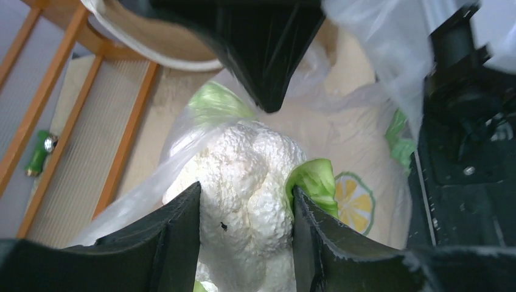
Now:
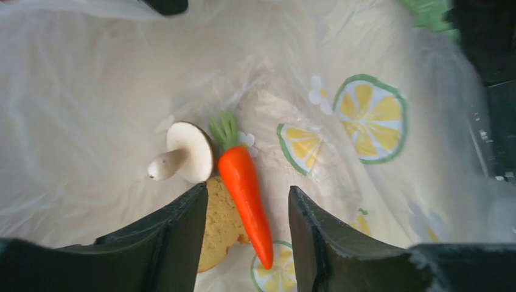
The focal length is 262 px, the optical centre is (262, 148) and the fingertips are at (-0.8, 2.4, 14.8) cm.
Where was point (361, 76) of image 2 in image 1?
[352, 175]
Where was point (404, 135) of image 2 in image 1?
[370, 225]
